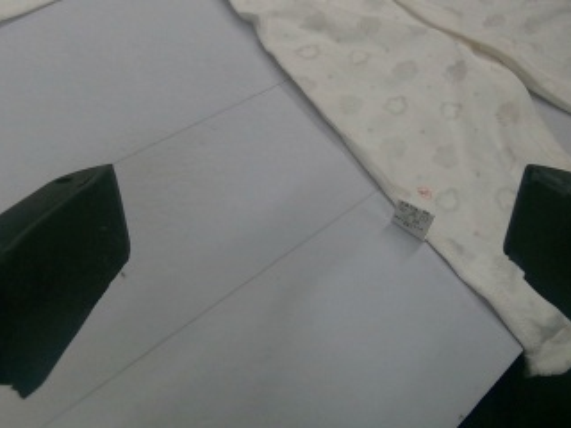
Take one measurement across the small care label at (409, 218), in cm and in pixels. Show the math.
Physical size ~ 1.9 cm
Edge pixels: (394, 211), (429, 228)
Size in pixels = sqrt((429 - 394)**2 + (228 - 211)**2) = 39 px
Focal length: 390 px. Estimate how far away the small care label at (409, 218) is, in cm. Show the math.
Distance from the camera = focal length * physical size / size in pixels = 390 * 1.9 / 39 = 19.0 cm
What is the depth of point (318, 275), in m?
0.190
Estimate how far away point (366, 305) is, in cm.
18.7
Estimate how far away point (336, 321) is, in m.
0.181
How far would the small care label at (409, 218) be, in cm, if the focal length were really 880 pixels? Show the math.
Distance from the camera = focal length * physical size / size in pixels = 880 * 1.9 / 39 = 42.9 cm
